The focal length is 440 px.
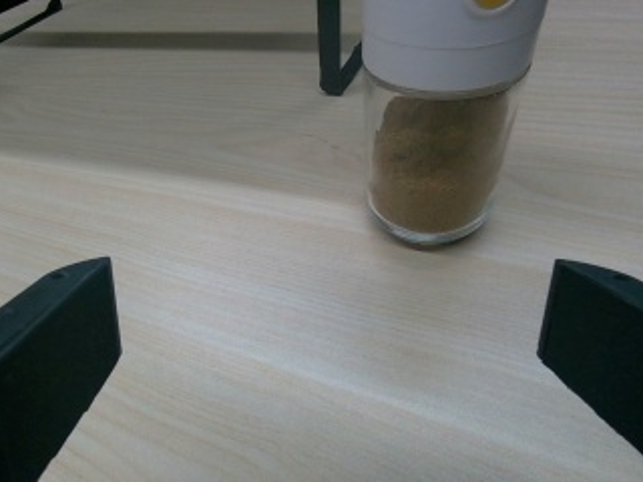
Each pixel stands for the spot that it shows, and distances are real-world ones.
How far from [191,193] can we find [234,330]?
0.299 ft

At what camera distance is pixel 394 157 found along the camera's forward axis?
6.39 inches

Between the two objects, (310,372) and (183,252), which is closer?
(310,372)

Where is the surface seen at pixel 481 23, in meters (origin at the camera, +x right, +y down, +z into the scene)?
(0.046, -0.063, 0.129)

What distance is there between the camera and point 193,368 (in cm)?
15.5

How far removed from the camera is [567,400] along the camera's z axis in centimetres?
13.8

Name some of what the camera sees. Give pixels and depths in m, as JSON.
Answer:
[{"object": "white-capped jar", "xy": [445, 111], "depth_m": 0.146}]

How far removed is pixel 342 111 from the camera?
0.878ft

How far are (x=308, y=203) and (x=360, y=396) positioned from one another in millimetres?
98

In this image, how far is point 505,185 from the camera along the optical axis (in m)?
0.208

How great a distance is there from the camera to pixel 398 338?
0.157 meters

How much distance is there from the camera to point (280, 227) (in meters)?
0.202

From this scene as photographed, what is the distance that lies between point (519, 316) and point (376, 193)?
0.228 ft

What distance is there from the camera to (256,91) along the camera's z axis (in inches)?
11.69

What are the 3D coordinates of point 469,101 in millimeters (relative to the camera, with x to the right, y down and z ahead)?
(47, -45, 144)

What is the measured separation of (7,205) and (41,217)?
0.101 ft

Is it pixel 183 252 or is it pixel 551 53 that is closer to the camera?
pixel 183 252
